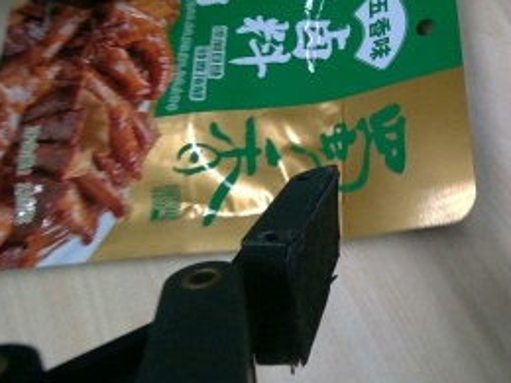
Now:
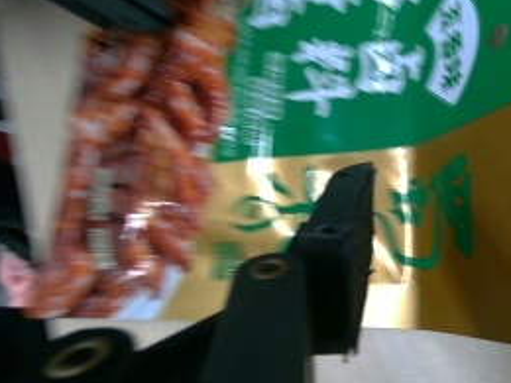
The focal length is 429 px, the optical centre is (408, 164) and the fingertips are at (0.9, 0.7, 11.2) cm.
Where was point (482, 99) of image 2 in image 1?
[410, 66]
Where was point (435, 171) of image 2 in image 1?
[364, 117]
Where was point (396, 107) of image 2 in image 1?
[325, 69]
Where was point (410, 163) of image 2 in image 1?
[338, 112]
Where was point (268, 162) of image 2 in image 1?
[210, 114]
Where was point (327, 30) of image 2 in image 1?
[266, 9]
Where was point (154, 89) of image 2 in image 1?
[92, 54]
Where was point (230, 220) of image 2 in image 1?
[172, 166]
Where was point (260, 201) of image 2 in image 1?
[201, 147]
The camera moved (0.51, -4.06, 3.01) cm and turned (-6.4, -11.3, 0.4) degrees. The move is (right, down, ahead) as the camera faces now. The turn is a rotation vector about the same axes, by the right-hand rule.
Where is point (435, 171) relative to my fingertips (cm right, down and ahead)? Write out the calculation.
In image 1: (364, 117)
Lens distortion: small
Without the rotation = (364, 117) rotated by (6.4, 11.3, -0.4) degrees = (448, 68)
Parallax in y = 68 − 171 = -103 px
Pixels from centre = 68 − 164 = -96 px
Depth = (focal length × move down − pixels from centre × move ahead) ÷ parallax = (429 × (-4.06) − (-96) × 3.01) ÷ (-103) = (-1741.74 − (-288.96)) ÷ (-103) = -1452.78 ÷ (-103) = 14.1 cm
Right of the camera = (x − centre x) × depth ÷ focal length = (435 − 408) × 14.1 ÷ 429 = 0.9 cm
Down from the camera = (y − centre y) × depth ÷ focal length = (171 − 164) × 14.1 ÷ 429 = 0.2 cm
Offset = (right, down, depth) − fingertips = (0.9, 0.2, 14.1) − (0.9, 0.7, 11.2) = (0.0, -0.5, 2.9) cm
Would closing now pinch that exact spot? no
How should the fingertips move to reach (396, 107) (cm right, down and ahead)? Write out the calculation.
In image 1: (325, 69)
Lens distortion: small
Without the rotation = (325, 69) rotated by (6.4, 11.3, -0.4) degrees = (409, 20)
Parallax in y = 20 − 107 = -87 px
Pixels from centre = 20 − 164 = -144 px
Depth = (focal length × move down − pixels from centre × move ahead) ÷ parallax = (429 × (-4.06) − (-144) × 3.01) ÷ (-87) = (-1741.74 − (-433.44)) ÷ (-87) = -1308.3 ÷ (-87) = 15.0 cm
Right of the camera = (x − centre x) × depth ÷ focal length = (396 − 408) × 15.0 ÷ 429 = -0.4 cm
Down from the camera = (y − centre y) × depth ÷ focal length = (107 − 164) × 15.0 ÷ 429 = -2.0 cm
Offset = (right, down, depth) − fingertips = (-0.4, -2.0, 15.0) − (0.9, 0.7, 11.2) = (-1.3, -2.7, 3.8) cm
Would closing now pinch that exact spot? no
